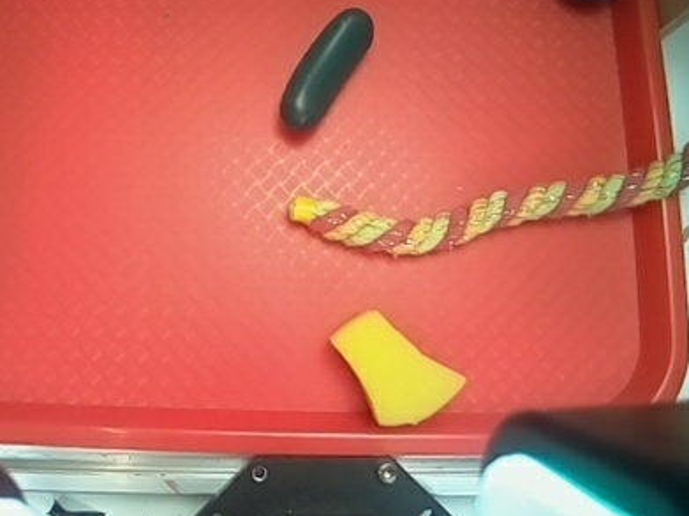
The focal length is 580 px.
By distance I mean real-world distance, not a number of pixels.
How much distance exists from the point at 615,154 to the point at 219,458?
0.871ft

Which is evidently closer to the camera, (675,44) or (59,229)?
(59,229)

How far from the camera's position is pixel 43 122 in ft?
0.94

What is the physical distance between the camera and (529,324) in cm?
31.2

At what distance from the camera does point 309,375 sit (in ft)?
0.95

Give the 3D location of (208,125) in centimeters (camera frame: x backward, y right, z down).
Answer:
(-29.8, -7.0, -6.9)

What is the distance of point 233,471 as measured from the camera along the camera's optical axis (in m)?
0.28

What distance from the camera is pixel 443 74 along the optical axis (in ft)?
1.05

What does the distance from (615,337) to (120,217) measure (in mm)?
266

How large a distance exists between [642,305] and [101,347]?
0.925 ft

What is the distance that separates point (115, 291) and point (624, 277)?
26.7 centimetres

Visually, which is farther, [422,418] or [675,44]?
[675,44]

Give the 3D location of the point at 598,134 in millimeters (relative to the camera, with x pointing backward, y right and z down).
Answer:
(-331, 139, -67)

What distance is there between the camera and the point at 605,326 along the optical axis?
0.32 m

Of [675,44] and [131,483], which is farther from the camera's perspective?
[675,44]

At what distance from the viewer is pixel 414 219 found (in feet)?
1.01

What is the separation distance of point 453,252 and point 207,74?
159 millimetres

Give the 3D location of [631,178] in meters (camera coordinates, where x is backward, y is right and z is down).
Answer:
(-0.309, 0.146, -0.040)

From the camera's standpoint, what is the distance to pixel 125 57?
29.6 cm

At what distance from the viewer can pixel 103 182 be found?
0.939 ft

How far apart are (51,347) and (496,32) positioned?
29.0 centimetres
